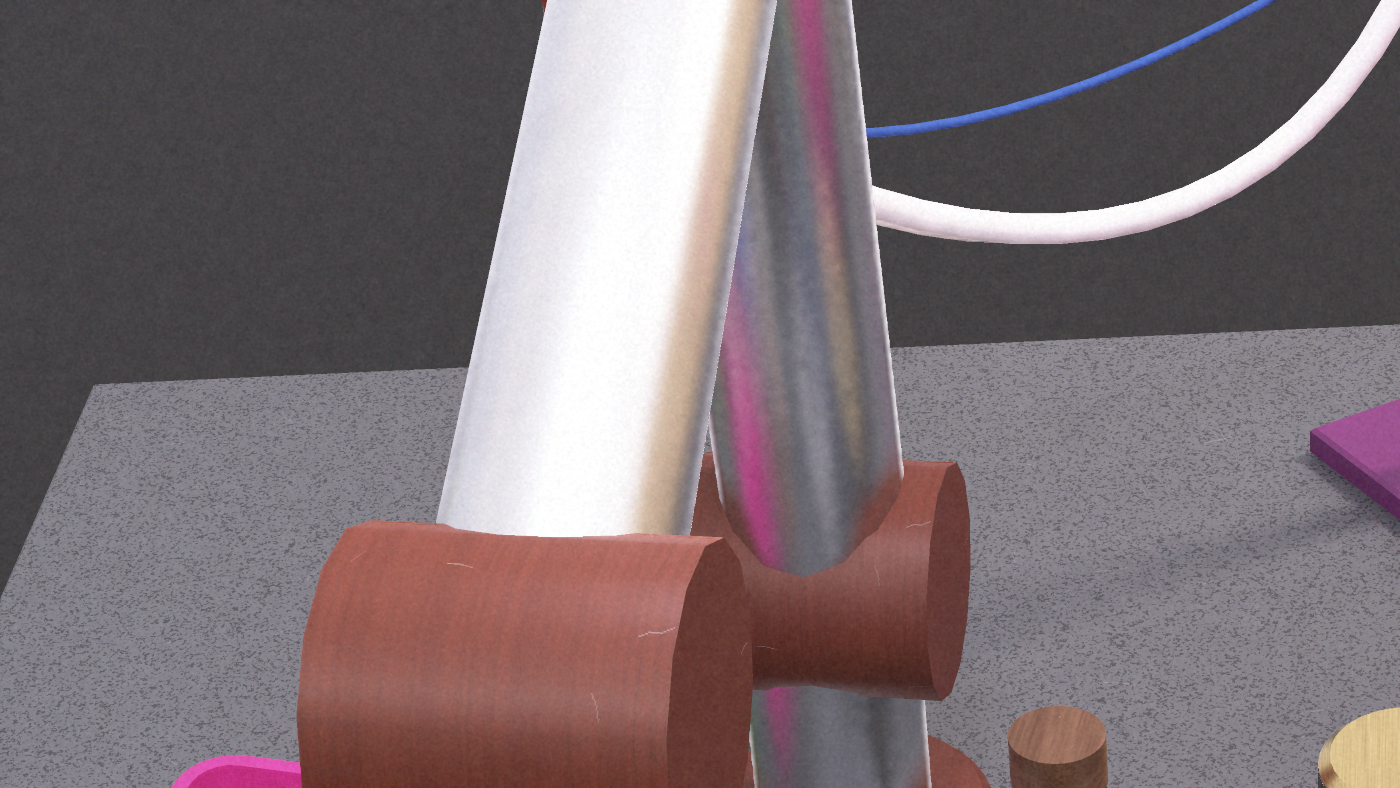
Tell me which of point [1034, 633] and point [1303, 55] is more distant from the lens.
Point [1303, 55]
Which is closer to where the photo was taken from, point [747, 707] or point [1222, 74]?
Point [747, 707]
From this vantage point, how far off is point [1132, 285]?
3.06 m
